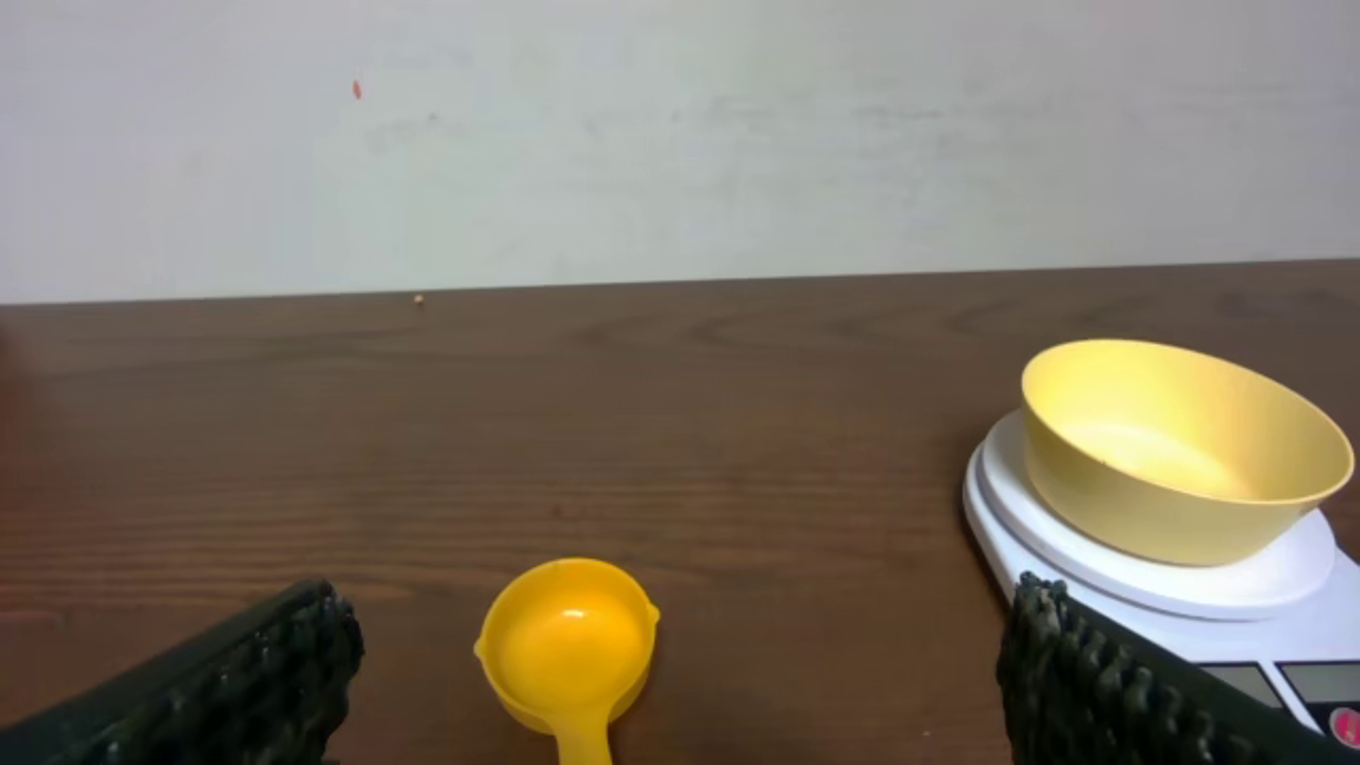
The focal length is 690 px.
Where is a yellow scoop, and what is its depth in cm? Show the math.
Pixel: (568, 630)
Endpoints: (485, 620), (641, 688)
Span in the image = sqrt((641 - 485)**2 + (688 - 620)**2) = 170 px
True span ~ 6.5 cm
Depth = focal length * true span / span in the image = 690 * 6.5 / 170 = 26.4 cm
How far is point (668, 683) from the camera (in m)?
0.27
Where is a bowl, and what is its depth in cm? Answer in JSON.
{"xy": [1182, 455], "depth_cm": 32.3}
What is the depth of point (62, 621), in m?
0.30
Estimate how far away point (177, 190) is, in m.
0.54
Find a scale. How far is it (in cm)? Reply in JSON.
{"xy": [1254, 617], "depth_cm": 26.5}
